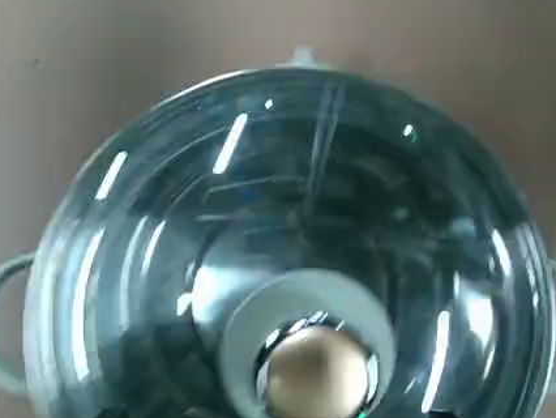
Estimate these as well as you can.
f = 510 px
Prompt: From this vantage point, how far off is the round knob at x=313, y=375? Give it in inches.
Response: The distance from the camera to the round knob at x=313, y=375 is 7 in.

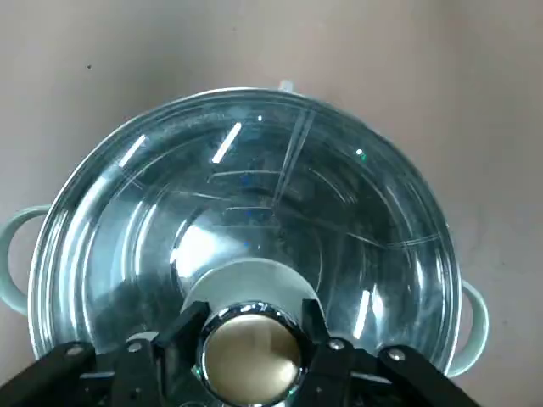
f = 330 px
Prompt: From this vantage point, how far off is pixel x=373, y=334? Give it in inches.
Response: The distance from the camera to pixel x=373, y=334 is 9 in.

